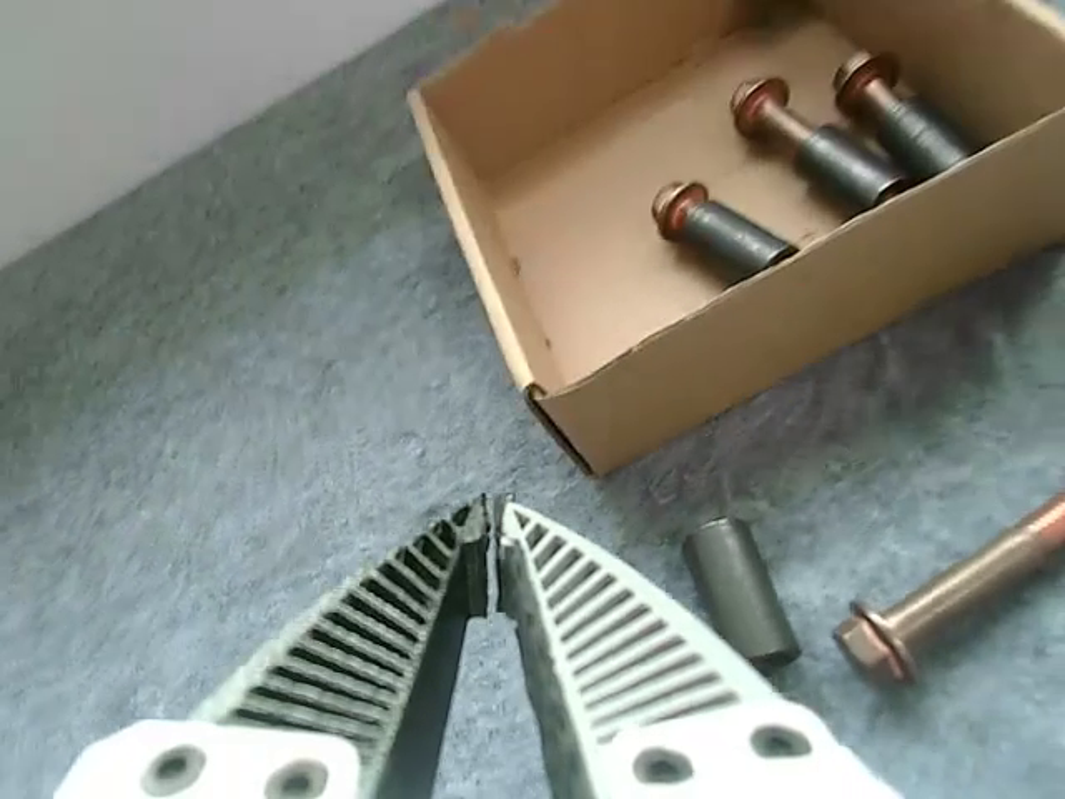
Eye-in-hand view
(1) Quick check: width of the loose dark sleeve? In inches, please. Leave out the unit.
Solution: 0.7
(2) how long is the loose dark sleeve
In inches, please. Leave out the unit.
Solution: 1.4
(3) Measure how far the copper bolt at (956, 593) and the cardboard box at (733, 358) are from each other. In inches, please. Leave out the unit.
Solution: 2.9
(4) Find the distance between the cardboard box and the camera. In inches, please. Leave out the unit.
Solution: 7.8
